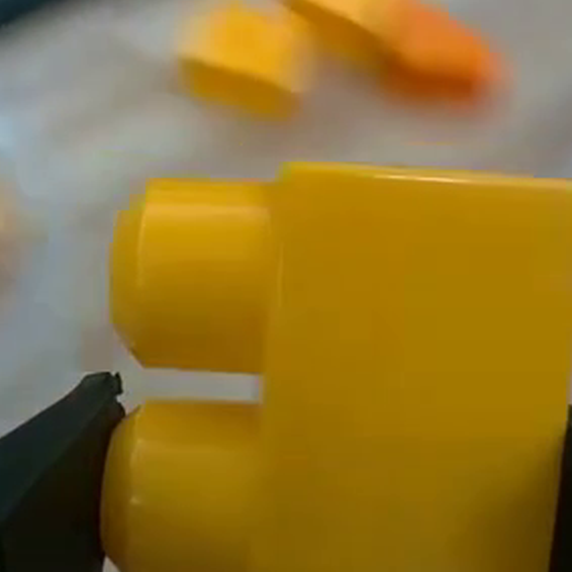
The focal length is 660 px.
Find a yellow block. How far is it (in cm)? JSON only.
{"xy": [245, 43], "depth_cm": 35.6}
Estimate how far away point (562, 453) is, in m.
0.081
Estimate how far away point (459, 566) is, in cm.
8.1
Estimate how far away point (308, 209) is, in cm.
7.9
